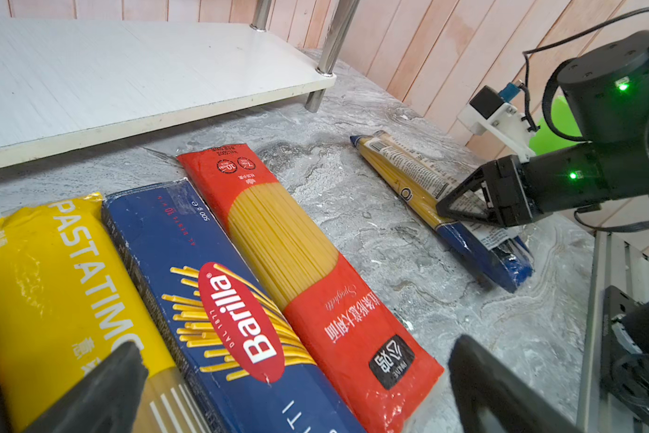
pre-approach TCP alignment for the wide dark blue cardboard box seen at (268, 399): Left by 0.5 in and down by 3.7 in
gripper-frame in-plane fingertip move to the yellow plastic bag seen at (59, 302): Left by 5.3 in and down by 2.2 in
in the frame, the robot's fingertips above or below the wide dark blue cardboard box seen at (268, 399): Above
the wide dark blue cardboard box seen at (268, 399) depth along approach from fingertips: 1.7 in
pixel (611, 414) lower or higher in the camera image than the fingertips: Lower
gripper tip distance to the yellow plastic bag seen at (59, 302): 6.4 in
